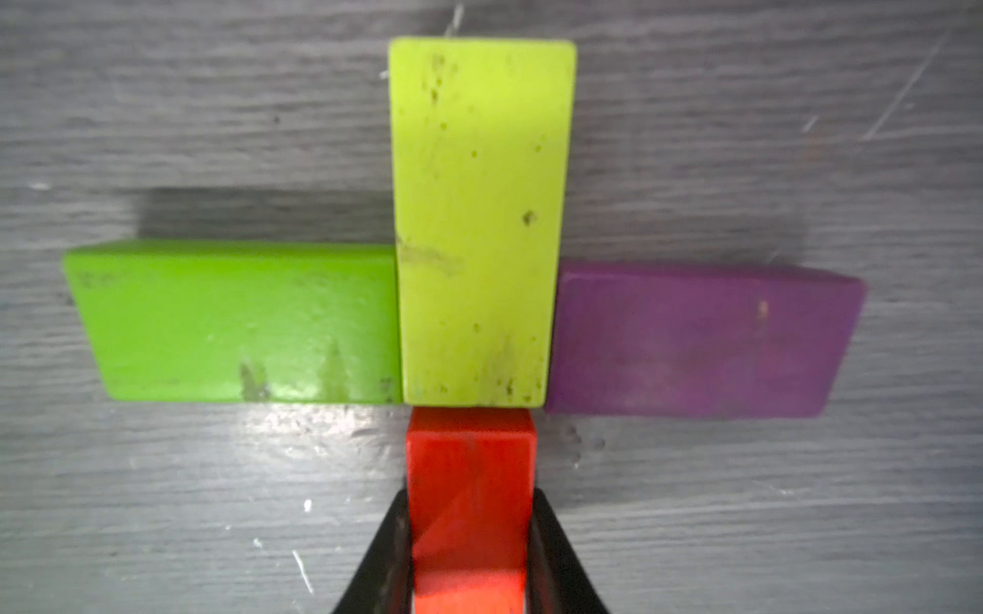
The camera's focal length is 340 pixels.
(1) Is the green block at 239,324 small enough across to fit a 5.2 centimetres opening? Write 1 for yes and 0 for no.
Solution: 1
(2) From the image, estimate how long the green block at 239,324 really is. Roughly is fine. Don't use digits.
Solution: six centimetres
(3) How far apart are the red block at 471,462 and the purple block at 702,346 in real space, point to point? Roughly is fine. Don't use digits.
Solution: five centimetres
